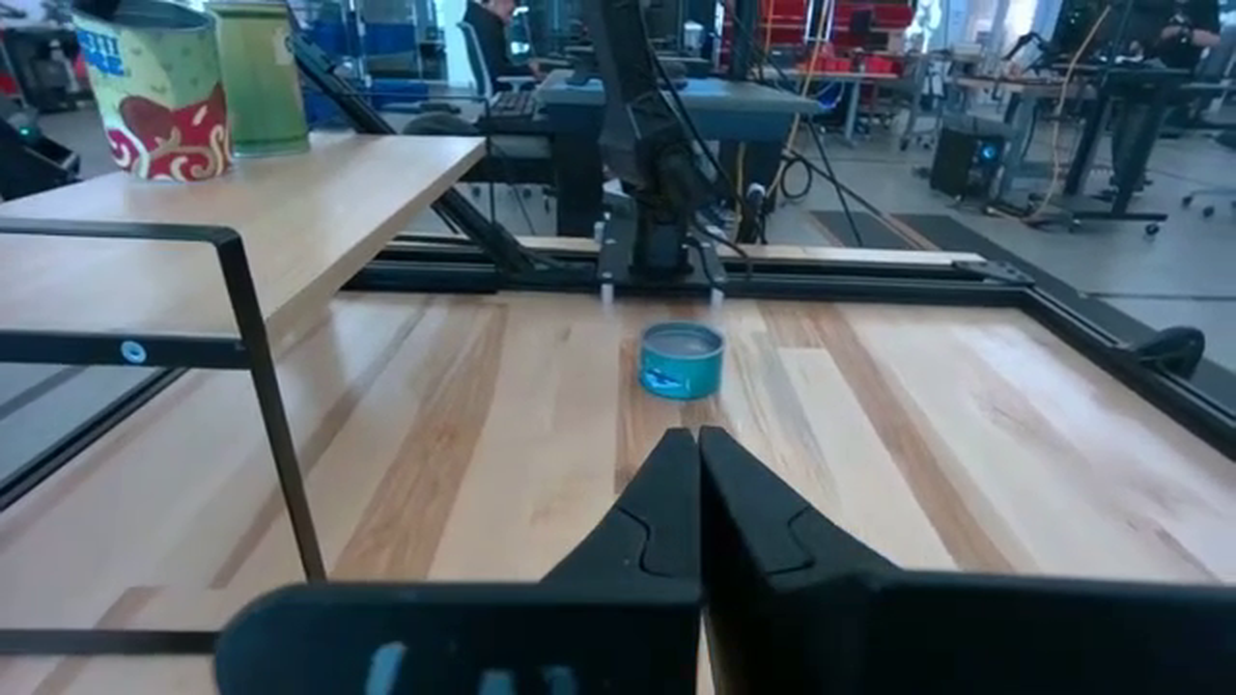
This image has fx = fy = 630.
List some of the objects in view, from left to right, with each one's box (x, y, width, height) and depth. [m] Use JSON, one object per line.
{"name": "wooden shelf", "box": [0, 133, 483, 203], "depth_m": 0.307}
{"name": "green jar", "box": [207, 0, 102, 156], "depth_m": 0.438}
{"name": "teal tin can", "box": [639, 322, 85, 78], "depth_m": 0.451}
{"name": "black computer tower", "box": [929, 118, 77, 81], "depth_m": 4.287}

